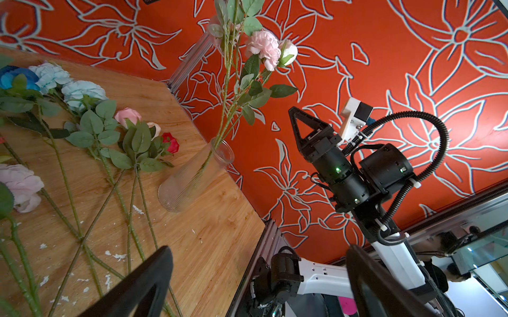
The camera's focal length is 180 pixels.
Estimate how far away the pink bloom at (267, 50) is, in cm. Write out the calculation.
Real size ≈ 7.0 cm
Edge pixels: (248, 38), (279, 57)
Apparent size = √((279 - 248)² + (57 - 38)²) = 36 px
Distance from the camera = focal length × real size / apparent size = 180 × 7.0 / 36 = 35.0 cm
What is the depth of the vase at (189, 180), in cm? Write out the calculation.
Real size ≈ 21.3 cm
Edge pixels: (163, 206), (227, 143)
Apparent size = √((227 - 163)² + (206 - 143)²) = 90 px
Distance from the camera = focal length × real size / apparent size = 180 × 21.3 / 90 = 42.6 cm
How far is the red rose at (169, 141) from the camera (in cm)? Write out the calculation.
Real size ≈ 6.5 cm
Edge pixels: (164, 133), (176, 152)
Apparent size = √((176 - 164)² + (152 - 133)²) = 22 px
Distance from the camera = focal length × real size / apparent size = 180 × 6.5 / 22 = 53.2 cm
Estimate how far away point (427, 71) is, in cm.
55.1
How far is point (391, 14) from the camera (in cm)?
55.5
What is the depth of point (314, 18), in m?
0.621
